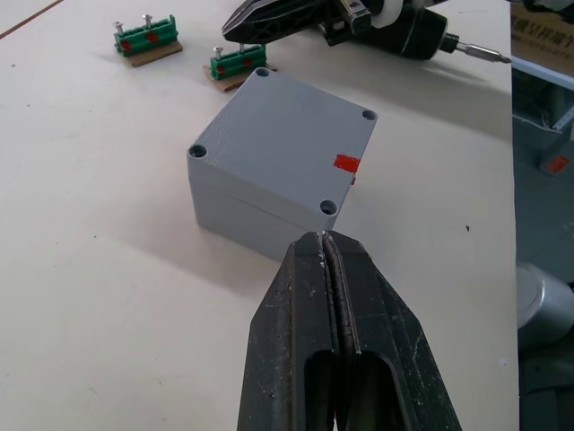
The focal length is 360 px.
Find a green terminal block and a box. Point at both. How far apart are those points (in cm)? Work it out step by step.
Green terminal block: pixel (238, 62), depth ~ 25.9 cm
Box: pixel (273, 162), depth ~ 15.9 cm
Gap across the image ~ 9.3 cm
Depth gap = 25.9 - 15.9 = 10.0 cm
Total distance = sqrt(gap across the image**2 + depth gap**2) = sqrt(9.3**2 + 10.0**2) = 13.7 cm
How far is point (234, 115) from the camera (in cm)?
17.0
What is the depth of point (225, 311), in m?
0.176
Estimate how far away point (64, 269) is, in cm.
17.4
